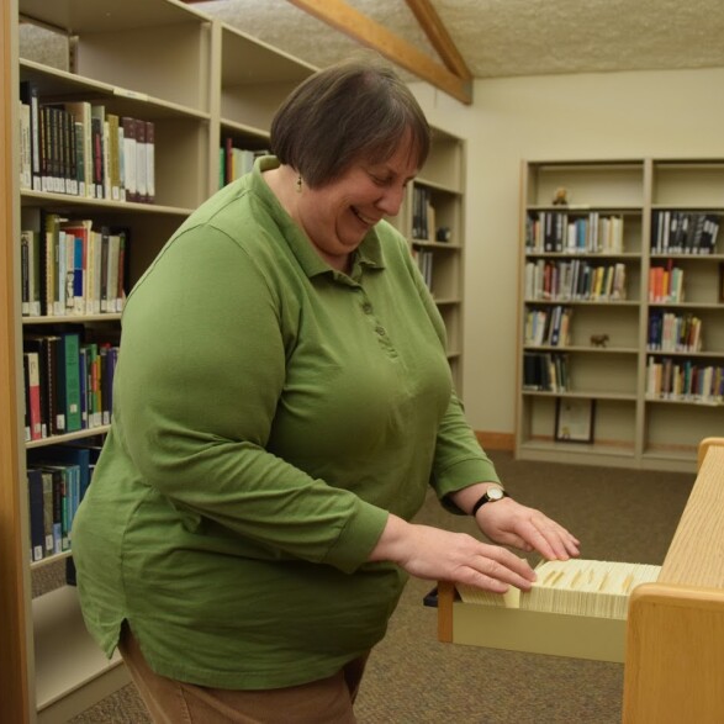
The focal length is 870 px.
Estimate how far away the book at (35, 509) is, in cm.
235.9
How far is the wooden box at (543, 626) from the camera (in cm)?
97.4
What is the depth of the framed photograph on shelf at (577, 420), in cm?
599.6
